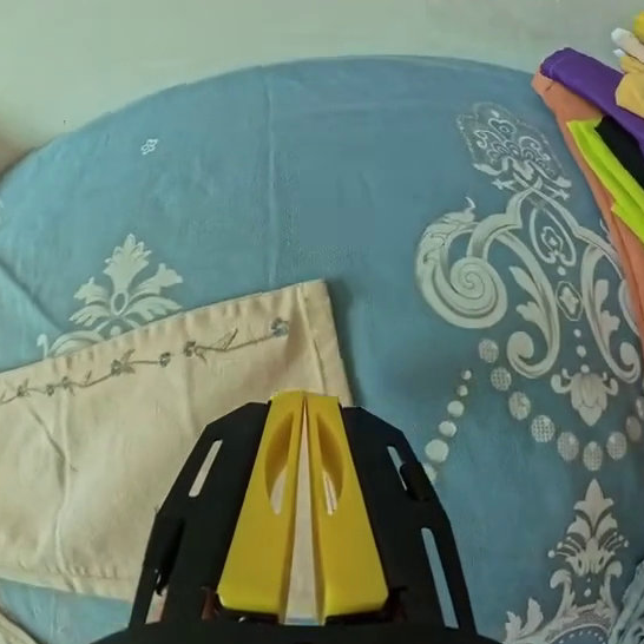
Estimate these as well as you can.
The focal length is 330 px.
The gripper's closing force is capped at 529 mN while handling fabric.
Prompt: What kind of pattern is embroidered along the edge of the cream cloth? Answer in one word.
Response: Floral

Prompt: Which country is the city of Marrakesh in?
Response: Morocco

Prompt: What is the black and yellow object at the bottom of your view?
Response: It is a gripper with two yellow fingers.

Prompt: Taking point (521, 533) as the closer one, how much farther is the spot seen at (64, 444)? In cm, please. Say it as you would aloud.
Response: five centimetres

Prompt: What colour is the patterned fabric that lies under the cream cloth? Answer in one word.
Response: Blue

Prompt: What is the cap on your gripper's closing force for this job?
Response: 529 mN

